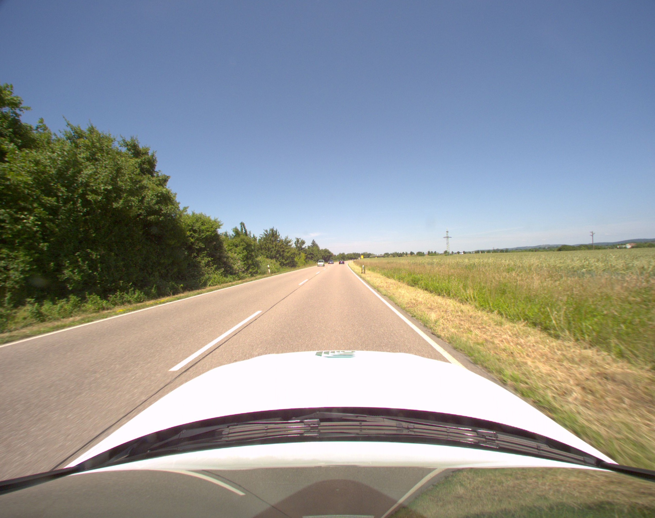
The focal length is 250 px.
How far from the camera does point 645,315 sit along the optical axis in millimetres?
3683

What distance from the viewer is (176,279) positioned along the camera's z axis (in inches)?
644

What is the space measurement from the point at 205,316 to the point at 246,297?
3.31 metres

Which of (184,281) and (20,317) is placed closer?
(20,317)

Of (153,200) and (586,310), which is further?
(153,200)

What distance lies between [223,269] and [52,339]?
15.0m

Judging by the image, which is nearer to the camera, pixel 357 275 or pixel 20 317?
pixel 20 317

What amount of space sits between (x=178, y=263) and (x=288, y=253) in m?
36.6

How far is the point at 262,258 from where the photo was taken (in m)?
35.4

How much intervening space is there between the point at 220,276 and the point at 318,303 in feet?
42.2

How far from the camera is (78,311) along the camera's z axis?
28.1 feet

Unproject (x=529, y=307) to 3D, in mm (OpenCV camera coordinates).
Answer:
(4539, 1128, 5636)

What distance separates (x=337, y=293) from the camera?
433 inches

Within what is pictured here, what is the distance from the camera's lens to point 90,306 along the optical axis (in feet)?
29.1

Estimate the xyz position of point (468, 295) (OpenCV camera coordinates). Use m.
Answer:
(4.35, 1.20, 7.79)

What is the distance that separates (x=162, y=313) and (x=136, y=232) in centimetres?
613

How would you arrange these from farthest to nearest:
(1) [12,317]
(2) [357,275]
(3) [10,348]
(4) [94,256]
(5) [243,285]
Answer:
(2) [357,275] > (5) [243,285] > (4) [94,256] > (1) [12,317] > (3) [10,348]

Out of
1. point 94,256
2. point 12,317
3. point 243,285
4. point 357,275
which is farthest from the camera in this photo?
point 357,275

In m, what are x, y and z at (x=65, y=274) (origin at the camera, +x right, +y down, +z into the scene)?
(-9.62, 0.61, 8.85)

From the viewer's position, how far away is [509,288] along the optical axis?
674cm

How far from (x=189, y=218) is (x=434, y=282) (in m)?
17.7

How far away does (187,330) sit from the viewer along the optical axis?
17.8ft

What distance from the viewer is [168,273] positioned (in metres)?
14.4
